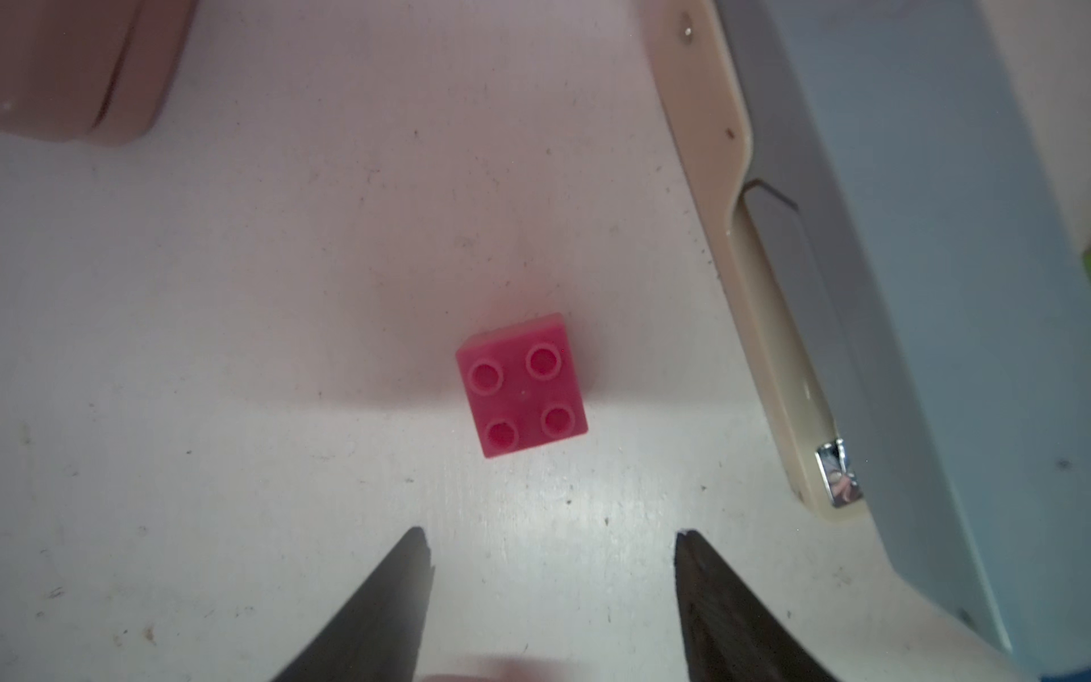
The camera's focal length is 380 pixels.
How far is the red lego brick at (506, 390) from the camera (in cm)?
11.0
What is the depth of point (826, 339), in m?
0.09
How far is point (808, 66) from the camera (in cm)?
6.9
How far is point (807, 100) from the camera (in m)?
0.07
